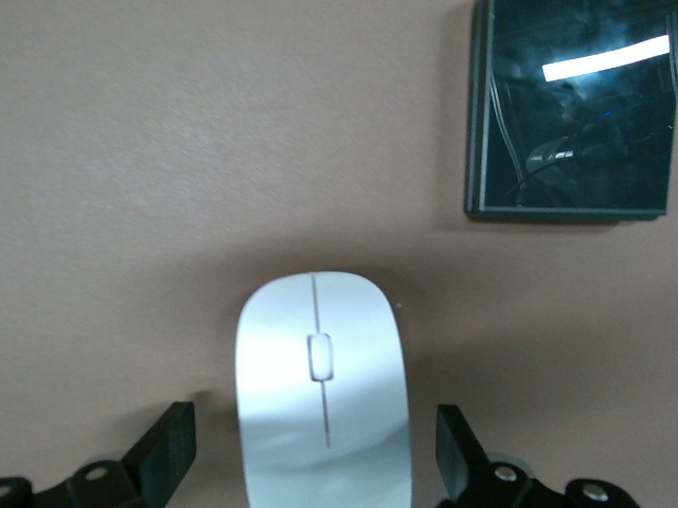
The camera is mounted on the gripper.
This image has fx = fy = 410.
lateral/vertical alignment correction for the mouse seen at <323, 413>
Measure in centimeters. 0.4 cm right, then 1.5 cm up
